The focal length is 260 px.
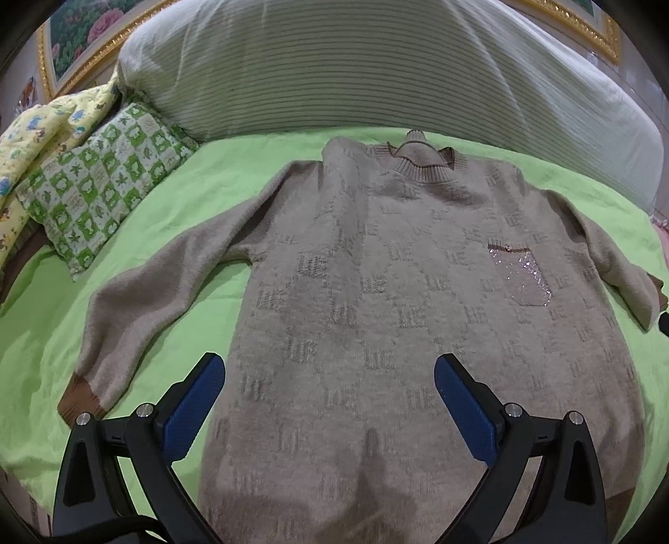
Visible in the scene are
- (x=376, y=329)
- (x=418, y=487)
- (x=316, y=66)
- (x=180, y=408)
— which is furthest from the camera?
(x=316, y=66)

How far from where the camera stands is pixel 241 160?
1.119 ft

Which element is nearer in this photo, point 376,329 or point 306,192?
point 376,329

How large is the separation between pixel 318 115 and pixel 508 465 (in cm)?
45.0

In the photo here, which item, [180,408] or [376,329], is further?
[376,329]

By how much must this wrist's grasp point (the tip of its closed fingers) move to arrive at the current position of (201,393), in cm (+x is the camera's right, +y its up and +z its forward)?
(-5.0, -0.9, -4.8)

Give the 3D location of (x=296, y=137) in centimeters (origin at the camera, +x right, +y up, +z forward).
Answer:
(-5.5, 21.9, 35.5)

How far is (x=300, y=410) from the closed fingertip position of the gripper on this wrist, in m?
0.07

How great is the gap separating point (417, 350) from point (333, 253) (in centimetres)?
11.0

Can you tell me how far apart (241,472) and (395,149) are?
1.274ft

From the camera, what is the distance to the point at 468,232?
25.8cm

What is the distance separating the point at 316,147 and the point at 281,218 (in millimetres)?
146

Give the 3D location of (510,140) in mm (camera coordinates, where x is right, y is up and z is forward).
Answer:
(312, 242, 322)

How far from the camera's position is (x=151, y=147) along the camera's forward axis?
1.116 ft

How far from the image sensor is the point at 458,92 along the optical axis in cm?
28.7

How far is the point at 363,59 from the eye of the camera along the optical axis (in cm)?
27.3

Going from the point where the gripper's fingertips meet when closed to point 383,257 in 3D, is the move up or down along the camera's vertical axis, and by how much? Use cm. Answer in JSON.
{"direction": "up", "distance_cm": 5.4}

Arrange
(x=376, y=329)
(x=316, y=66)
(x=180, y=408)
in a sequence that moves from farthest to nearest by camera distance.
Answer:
(x=316, y=66)
(x=376, y=329)
(x=180, y=408)

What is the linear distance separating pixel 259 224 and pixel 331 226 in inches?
3.70

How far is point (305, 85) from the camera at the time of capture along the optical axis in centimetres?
31.7

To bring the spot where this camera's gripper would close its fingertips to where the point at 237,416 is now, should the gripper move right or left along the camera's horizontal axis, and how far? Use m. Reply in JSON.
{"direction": "left", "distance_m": 0.068}

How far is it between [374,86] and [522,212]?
0.916 feet

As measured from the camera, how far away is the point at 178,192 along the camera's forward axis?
32.8 centimetres

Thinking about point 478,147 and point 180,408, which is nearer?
point 180,408

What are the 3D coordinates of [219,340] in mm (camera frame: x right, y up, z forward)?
(-95, -52, 200)

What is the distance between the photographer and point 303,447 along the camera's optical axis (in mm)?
143

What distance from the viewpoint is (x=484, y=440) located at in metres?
0.06
